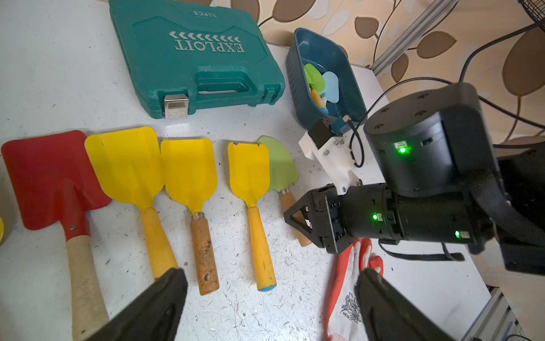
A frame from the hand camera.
**Question:** What distance is the red shovel located at column 50, row 177 from the camera at?
**Answer:** 20.6 centimeters

**Question:** what sideways move puts the gripper in line with the broad yellow shovel located at column 127, row 164?
**Answer:** 18.2 centimeters to the left

**Question:** Relative to the hand, does the red shovel located at column 50, row 177 fall on the left or right?
**Answer:** left

**Question:** What is the depth gap between the gripper fingertips and the wood-handled yellow shovel located at column 190, row 171, along the approach direction only?
**Answer:** 17.7 centimeters

**Question:** What depth does the camera see the broad yellow shovel located at column 127, row 164 at?
**Answer:** 23.9 centimeters

**Question:** The wood-handled yellow shovel located at column 190, row 171 sideways from the fingers: how far?
**Answer:** 11.5 centimeters to the left

